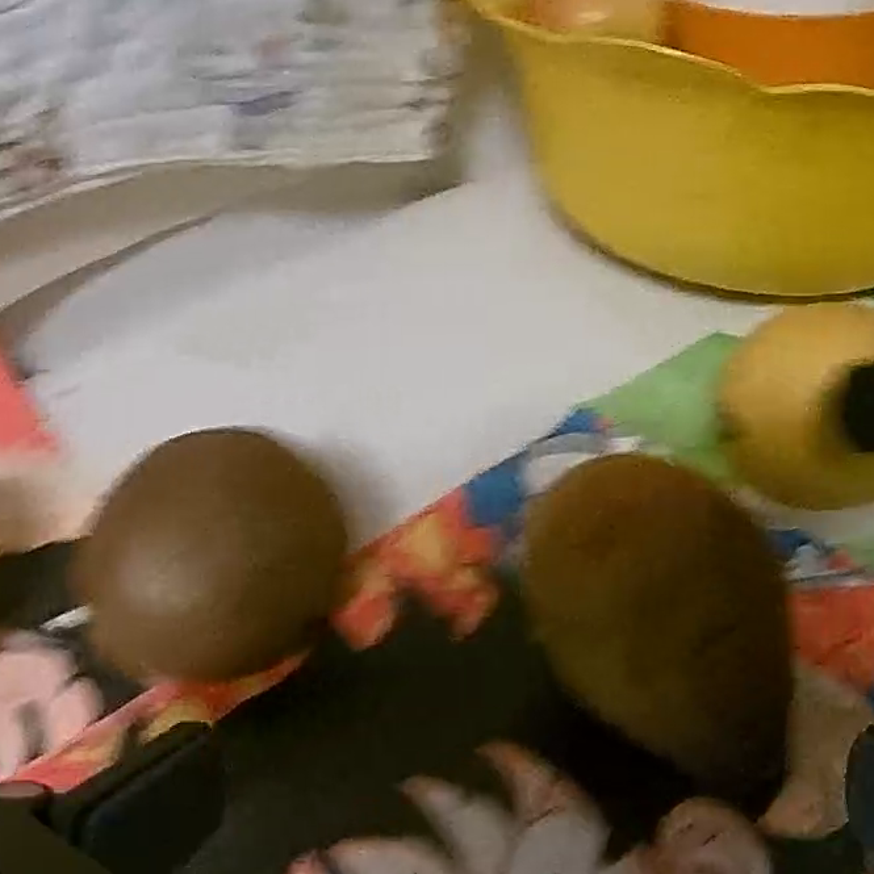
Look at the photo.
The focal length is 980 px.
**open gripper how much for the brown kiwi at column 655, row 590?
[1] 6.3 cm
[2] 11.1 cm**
[1]

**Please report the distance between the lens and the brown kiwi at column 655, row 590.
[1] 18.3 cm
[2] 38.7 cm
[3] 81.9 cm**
[1]

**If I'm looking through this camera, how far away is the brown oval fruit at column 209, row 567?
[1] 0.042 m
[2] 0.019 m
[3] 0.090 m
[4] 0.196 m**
[4]

